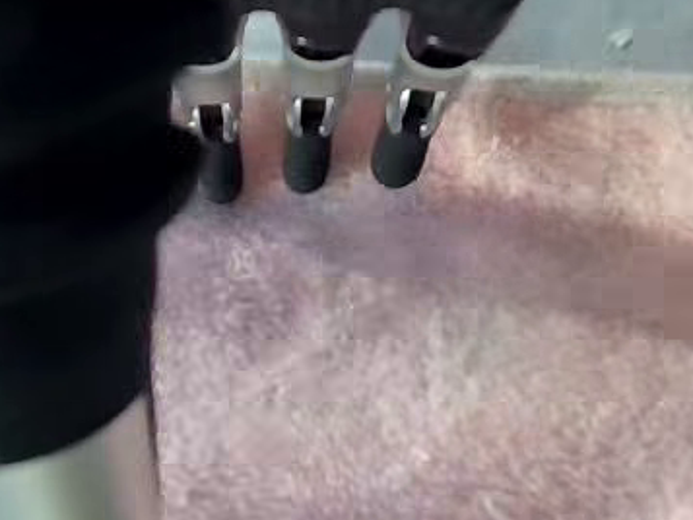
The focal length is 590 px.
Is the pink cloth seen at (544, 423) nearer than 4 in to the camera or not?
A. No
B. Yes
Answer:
A
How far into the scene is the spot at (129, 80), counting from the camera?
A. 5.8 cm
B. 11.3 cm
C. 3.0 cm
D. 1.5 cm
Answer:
A
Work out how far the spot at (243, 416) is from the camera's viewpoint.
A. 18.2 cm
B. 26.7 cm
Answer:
A
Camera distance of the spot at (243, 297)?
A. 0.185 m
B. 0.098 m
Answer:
A
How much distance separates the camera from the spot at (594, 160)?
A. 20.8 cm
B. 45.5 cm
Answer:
A
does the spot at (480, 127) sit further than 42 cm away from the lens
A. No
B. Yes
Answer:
A
